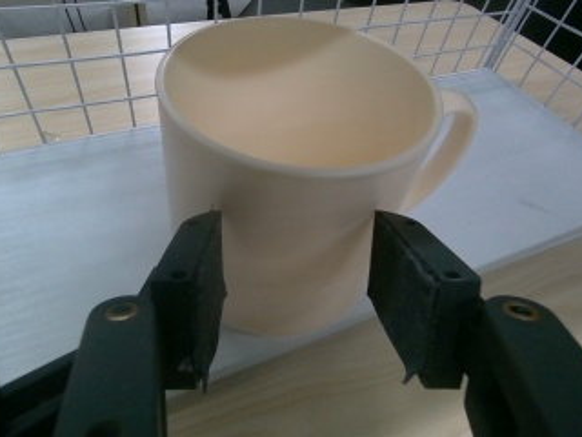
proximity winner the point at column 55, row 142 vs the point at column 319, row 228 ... point at column 319, row 228
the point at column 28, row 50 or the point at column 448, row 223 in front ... point at column 448, row 223
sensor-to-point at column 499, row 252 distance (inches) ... 8
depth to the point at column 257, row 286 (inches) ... 5
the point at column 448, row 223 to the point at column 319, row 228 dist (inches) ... 6
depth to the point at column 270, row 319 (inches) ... 6
